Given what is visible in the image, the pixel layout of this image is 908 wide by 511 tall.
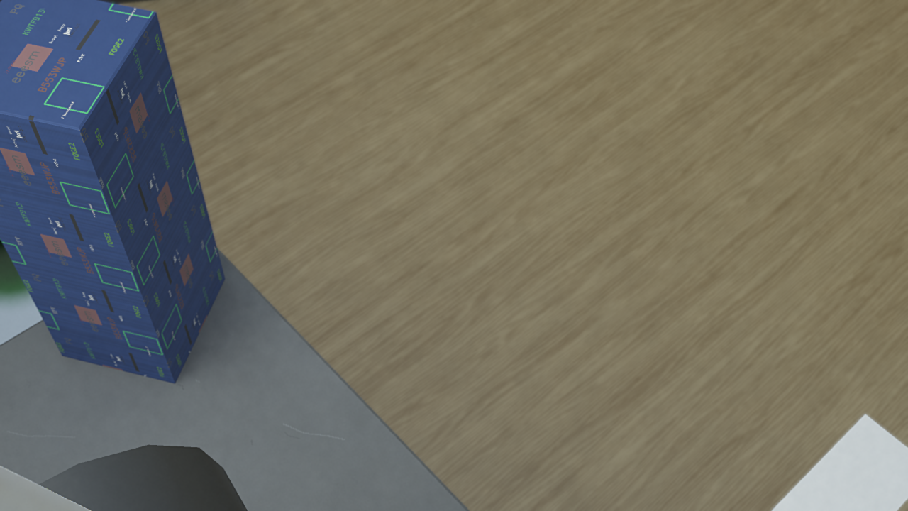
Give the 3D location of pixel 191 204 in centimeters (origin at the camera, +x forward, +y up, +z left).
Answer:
(52.3, 2.6, 13.1)

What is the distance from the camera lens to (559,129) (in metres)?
1.90

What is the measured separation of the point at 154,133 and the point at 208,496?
0.20m

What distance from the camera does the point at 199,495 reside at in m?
0.32

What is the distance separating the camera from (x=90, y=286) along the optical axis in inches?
19.47

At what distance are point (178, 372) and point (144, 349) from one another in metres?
0.03

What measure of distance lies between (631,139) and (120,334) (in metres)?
1.47

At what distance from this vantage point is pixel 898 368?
161.6 centimetres

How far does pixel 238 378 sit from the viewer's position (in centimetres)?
56.0

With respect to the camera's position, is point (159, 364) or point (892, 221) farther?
point (892, 221)

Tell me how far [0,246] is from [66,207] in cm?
18.8

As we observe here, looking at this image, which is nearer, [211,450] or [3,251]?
[211,450]

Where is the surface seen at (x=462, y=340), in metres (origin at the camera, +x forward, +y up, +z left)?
(1.625, -0.131, -0.013)

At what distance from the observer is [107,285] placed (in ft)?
1.61

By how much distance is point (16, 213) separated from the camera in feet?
1.51

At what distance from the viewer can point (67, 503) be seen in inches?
9.33

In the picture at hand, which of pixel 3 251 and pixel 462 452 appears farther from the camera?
pixel 462 452
